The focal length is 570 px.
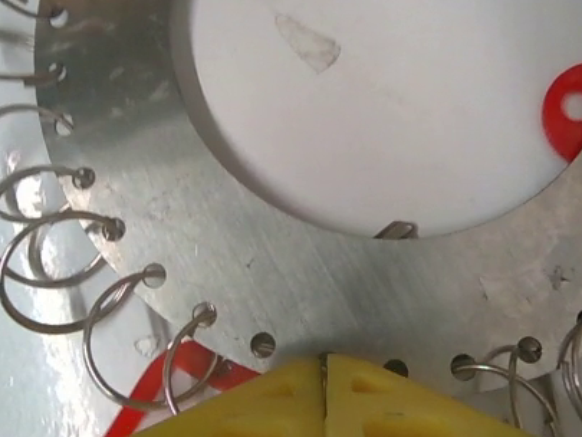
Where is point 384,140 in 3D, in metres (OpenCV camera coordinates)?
(0.018, -0.015, 0.109)

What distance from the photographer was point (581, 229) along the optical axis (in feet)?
0.337

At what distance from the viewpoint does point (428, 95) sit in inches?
4.29

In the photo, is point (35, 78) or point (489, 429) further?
point (35, 78)

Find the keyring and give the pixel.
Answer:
[572, 385]

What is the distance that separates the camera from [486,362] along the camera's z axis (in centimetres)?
10.0

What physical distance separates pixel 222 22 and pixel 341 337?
6.7cm

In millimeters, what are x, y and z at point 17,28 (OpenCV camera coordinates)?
(-58, -40, 119)

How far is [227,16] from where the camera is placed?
11.5 cm

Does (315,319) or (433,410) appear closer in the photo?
(433,410)

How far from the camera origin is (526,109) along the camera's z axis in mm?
107

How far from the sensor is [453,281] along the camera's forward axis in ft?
0.338

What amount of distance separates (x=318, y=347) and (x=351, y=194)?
2.9 cm

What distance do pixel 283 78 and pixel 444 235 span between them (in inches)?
1.72

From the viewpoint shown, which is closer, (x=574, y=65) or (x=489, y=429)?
(x=489, y=429)

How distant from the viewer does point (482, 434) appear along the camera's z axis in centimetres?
6.7

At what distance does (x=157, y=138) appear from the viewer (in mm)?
113

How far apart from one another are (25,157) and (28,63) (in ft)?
0.066
